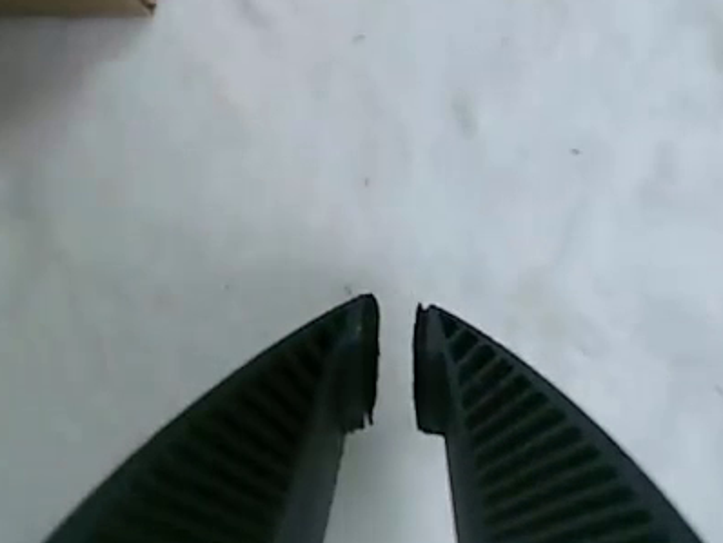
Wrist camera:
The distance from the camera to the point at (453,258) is 15.0 cm.
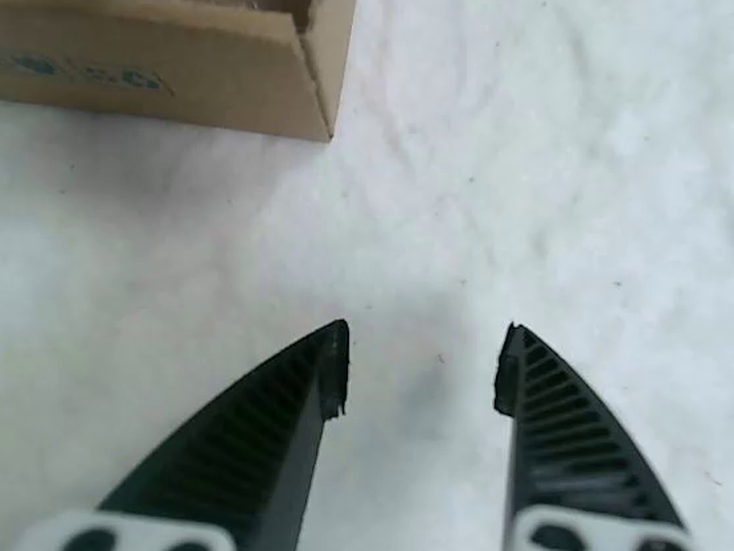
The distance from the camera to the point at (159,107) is 15.5 cm.
